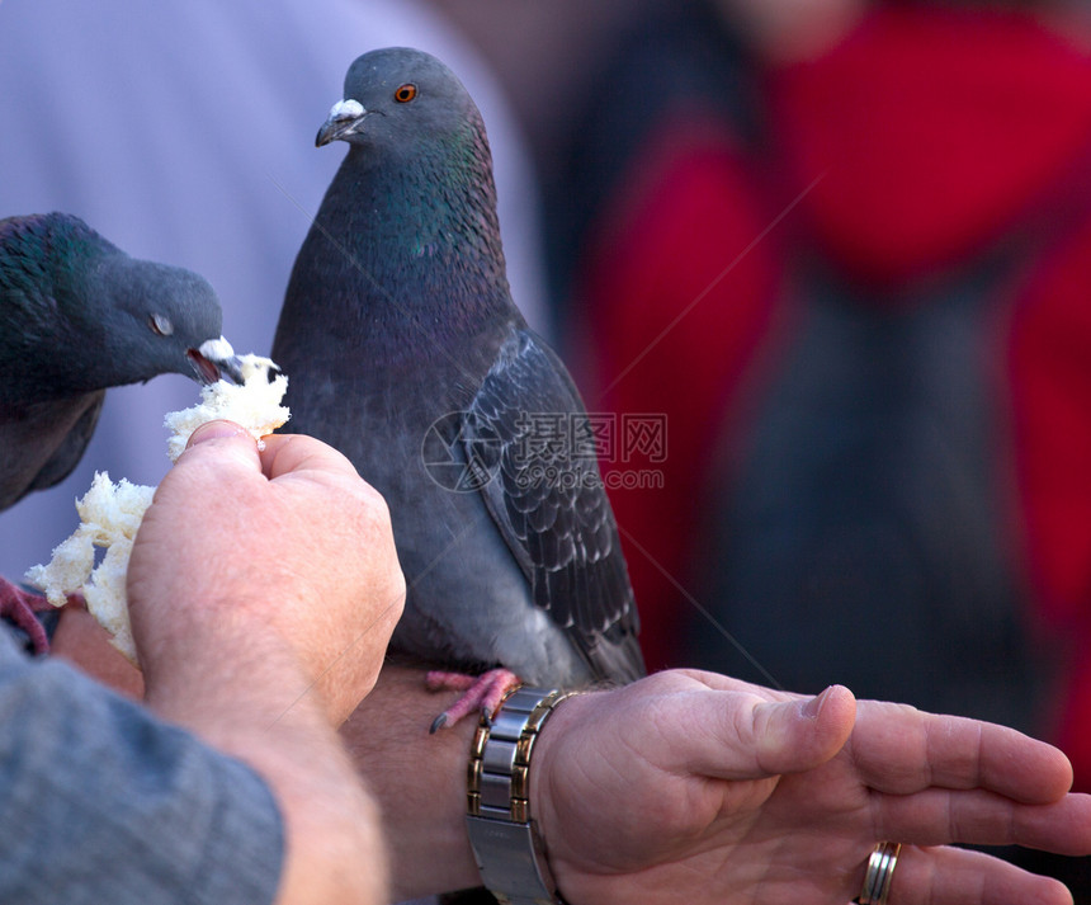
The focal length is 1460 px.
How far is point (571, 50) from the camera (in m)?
0.51
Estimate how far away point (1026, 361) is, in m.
0.53
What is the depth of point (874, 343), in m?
0.53
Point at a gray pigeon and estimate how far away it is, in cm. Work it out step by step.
Position in the image: (450, 394)
Endpoints: (349, 69), (542, 683)
Apparent size = √((542 − 349)² + (683 − 69)²) = 644 px
Physical size ≈ 21.7 cm
Depth = focal length × physical size / apparent size = 1460 × 21.7 / 644 = 49.2 cm
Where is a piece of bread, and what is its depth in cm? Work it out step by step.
Position in the image: (131, 500)
Endpoints: (60, 604), (268, 361)
Apparent size = √((268 − 60)² + (604 − 361)²) = 320 px
Physical size ≈ 8.9 cm
Depth = focal length × physical size / apparent size = 1460 × 8.9 / 320 = 40.6 cm
